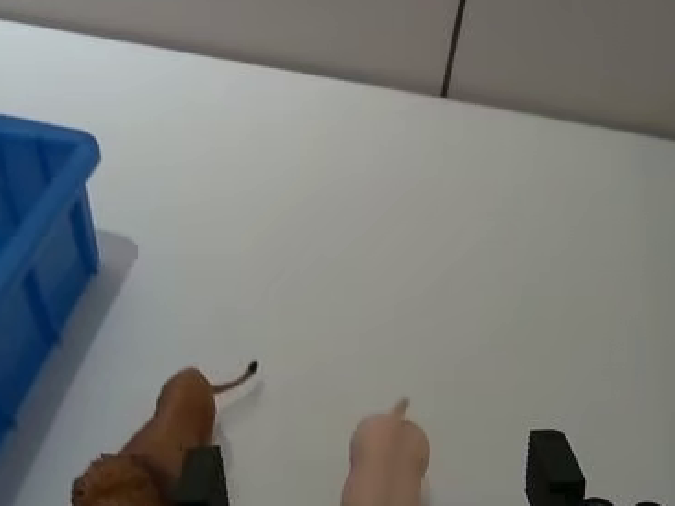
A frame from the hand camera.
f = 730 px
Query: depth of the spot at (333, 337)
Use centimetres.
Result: Around 35.4 centimetres
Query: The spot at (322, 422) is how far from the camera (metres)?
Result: Around 0.319 metres
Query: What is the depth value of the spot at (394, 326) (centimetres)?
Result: Around 36.2 centimetres
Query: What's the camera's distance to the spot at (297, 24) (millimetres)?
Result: Around 512 millimetres
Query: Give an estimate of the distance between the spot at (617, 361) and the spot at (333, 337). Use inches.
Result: Around 5.5 inches
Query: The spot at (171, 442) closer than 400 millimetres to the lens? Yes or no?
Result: Yes
